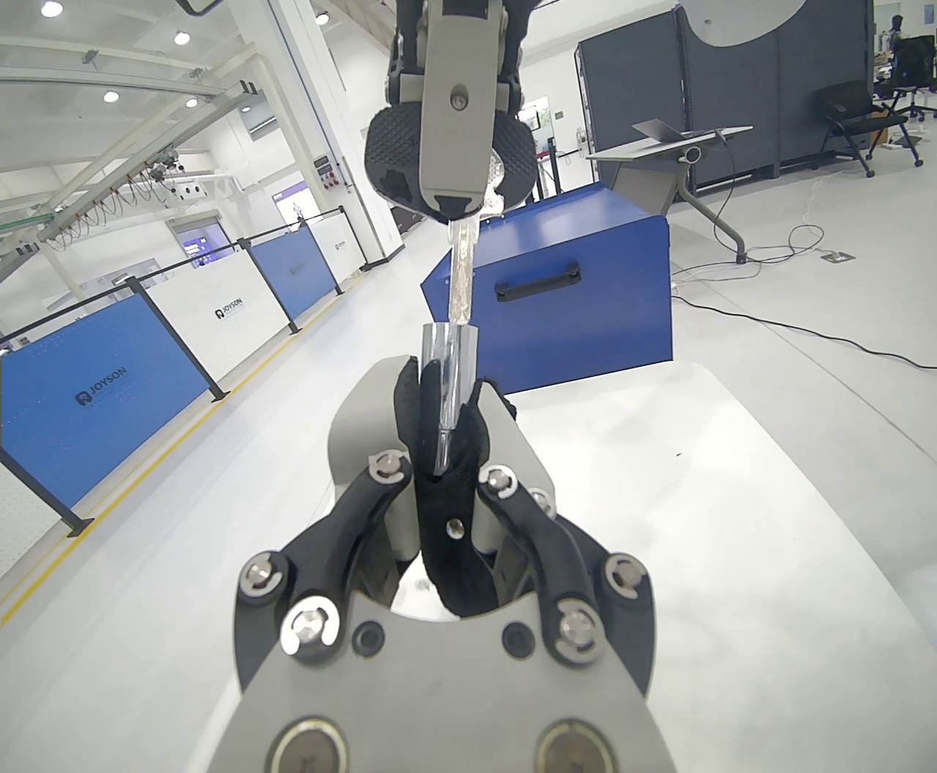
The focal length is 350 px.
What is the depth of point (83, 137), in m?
3.971
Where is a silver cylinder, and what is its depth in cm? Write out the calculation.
Pixel: (454, 345)
Opposite edges: (441, 473), (451, 323)
Size in pixels = √((451 − 441)² + (473 − 323)²) = 150 px
Real size ≈ 4.9 cm
Distance = focal length × real size / size in pixels = 350 × 4.9 / 150 = 11.4 cm
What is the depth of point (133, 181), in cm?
445.1
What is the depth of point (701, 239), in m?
2.512
